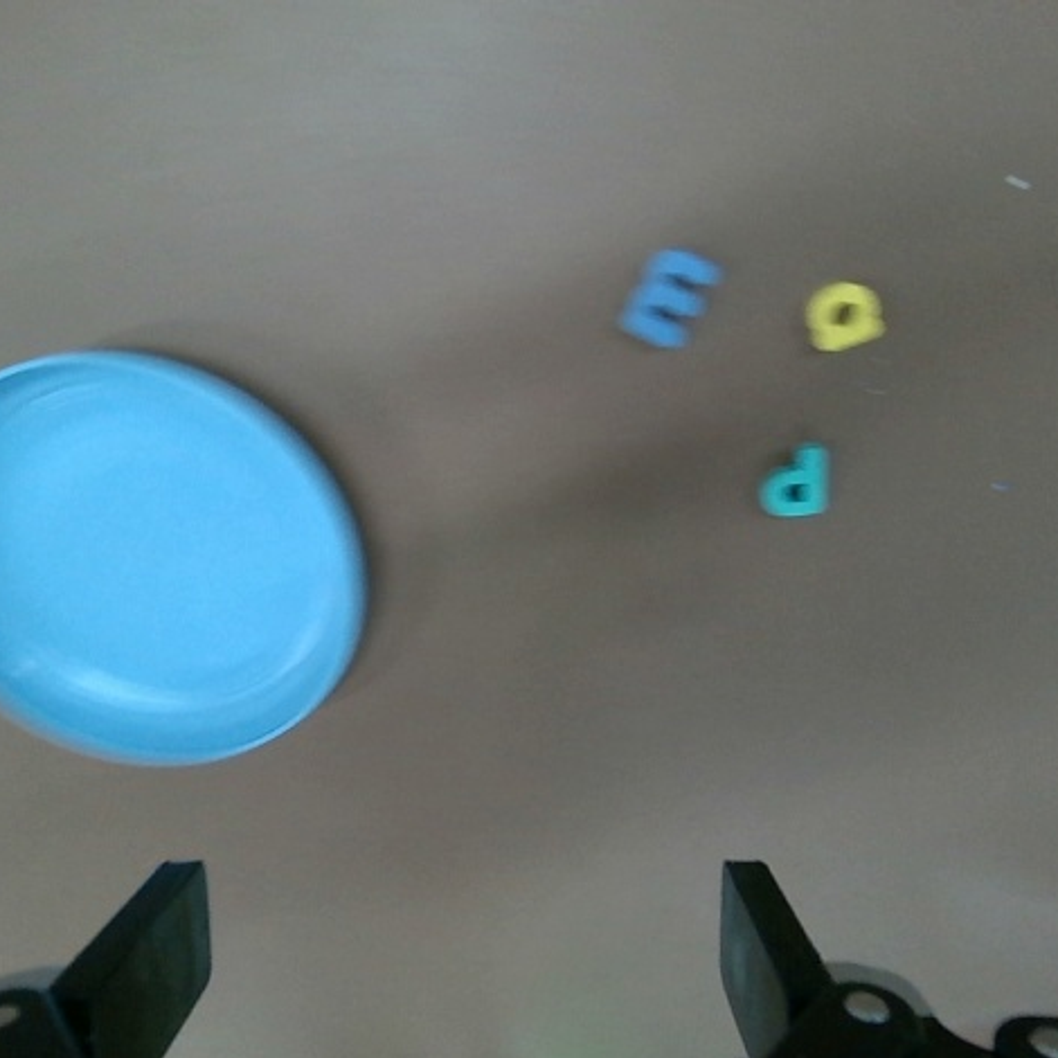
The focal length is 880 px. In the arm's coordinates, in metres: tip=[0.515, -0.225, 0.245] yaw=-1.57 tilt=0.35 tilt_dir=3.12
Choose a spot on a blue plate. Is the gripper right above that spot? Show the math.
Blue plate: at (127, 552)
Where the gripper would land: (501, 458)
Offset right in the picture ≈ -0.172 m
Offset up in the picture ≈ -0.039 m
Picture right, in the arm's axes = (cos(yaw), sin(yaw)) = (cos(-1.57), sin(-1.57)) = (0.001, -1.000)
Picture up, in the arm's axes = (-sin(yaw), cos(yaw)) = (1.000, 0.001)
Move = offset right × picture right + offset up × picture up = -0.172 × (0.001, -1.000) + (-0.039) × (1.000, 0.001) = (-0.039, 0.172) m
New position = tip + move = (0.515, -0.225) + (-0.039, 0.172) = (0.476, -0.053) m
Distance to move = √((-0.039)² + 0.172²) = 0.176 m
Lined up (within 0.02 m)? 0.176 ≥ 0.02, so no
